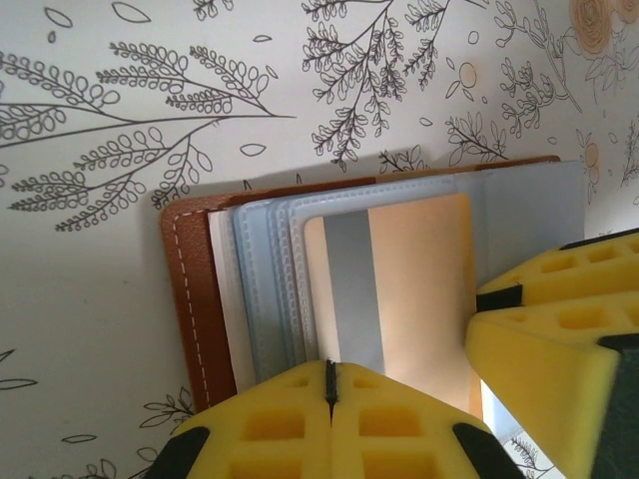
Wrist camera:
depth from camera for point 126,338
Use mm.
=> 82
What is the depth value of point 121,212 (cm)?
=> 8.1
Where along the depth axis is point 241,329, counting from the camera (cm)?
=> 9.1
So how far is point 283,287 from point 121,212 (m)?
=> 0.038
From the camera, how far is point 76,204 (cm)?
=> 7.6
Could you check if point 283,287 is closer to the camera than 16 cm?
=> yes
